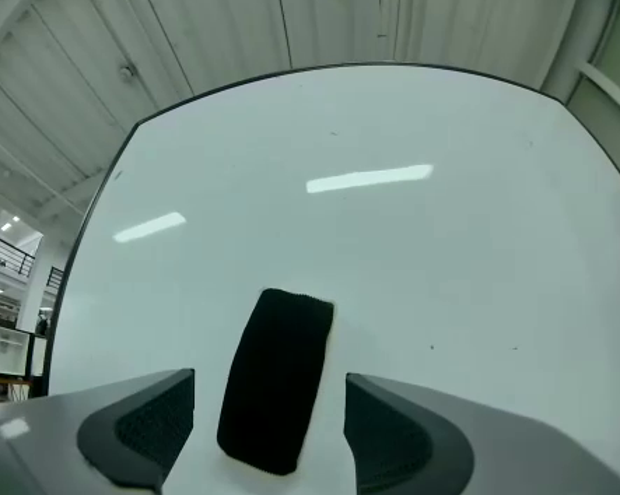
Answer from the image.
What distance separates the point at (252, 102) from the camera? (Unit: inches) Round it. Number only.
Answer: 12
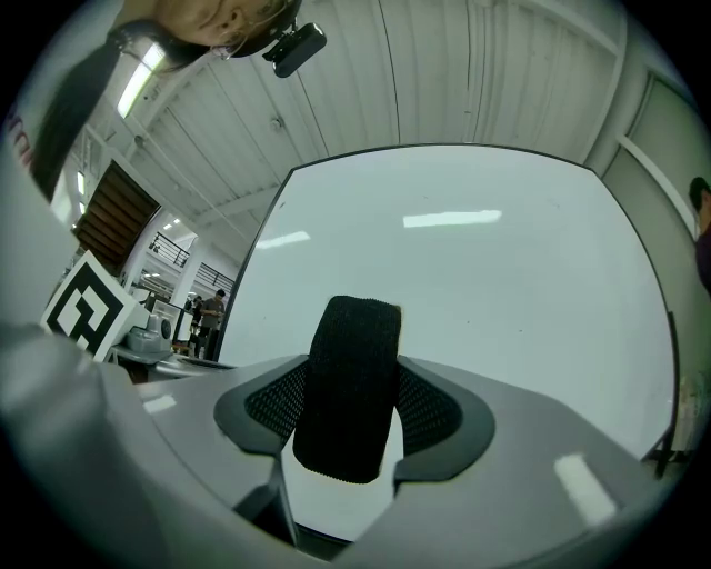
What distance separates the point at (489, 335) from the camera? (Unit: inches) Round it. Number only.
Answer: 7
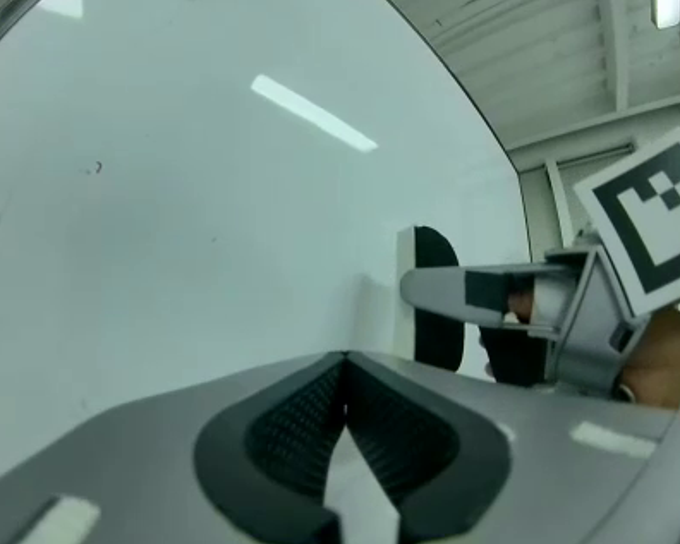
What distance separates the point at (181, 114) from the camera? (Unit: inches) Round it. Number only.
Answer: 5
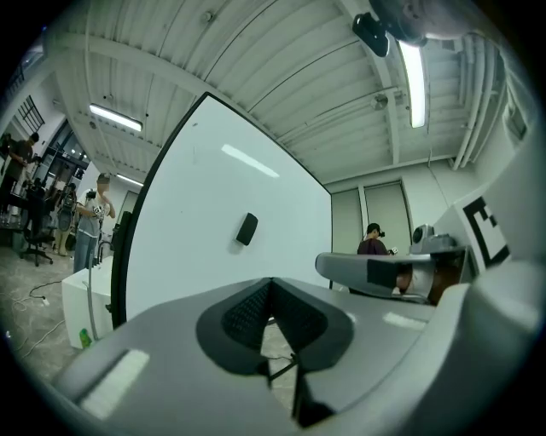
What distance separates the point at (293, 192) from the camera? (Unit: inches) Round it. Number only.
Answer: 26
